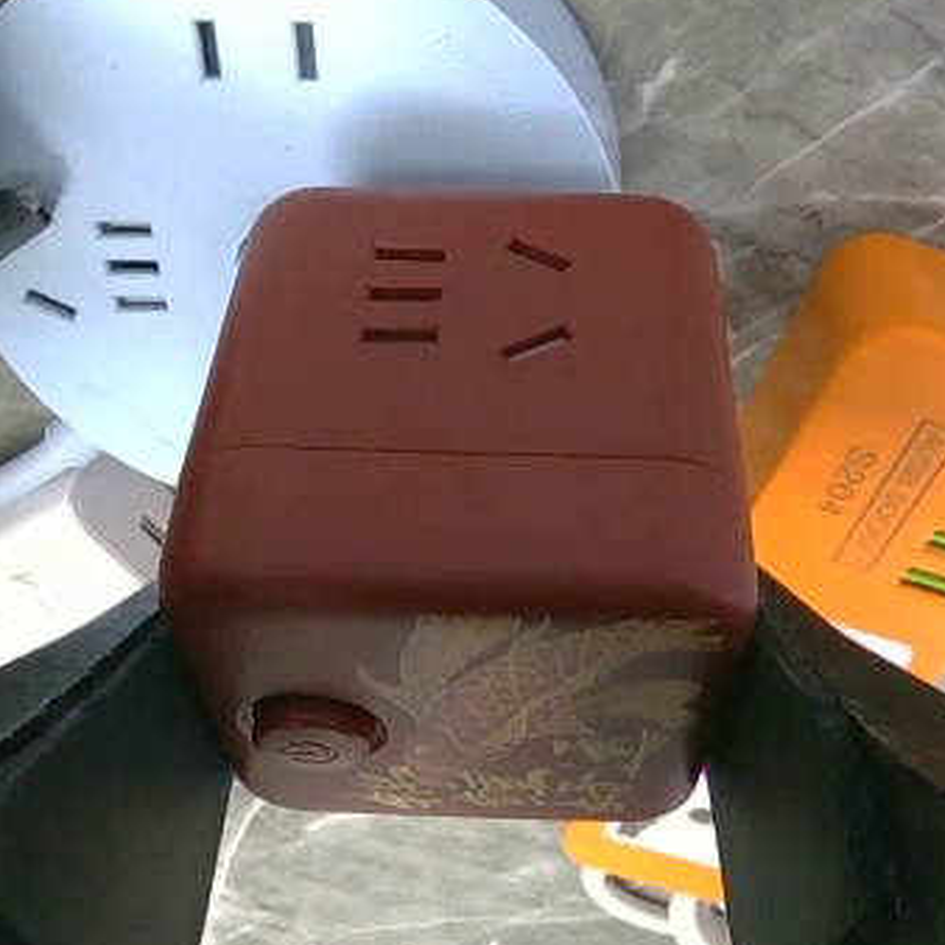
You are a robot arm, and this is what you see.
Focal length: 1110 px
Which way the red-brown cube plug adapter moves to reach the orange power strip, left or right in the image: right.
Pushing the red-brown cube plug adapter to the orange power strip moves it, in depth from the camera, farther
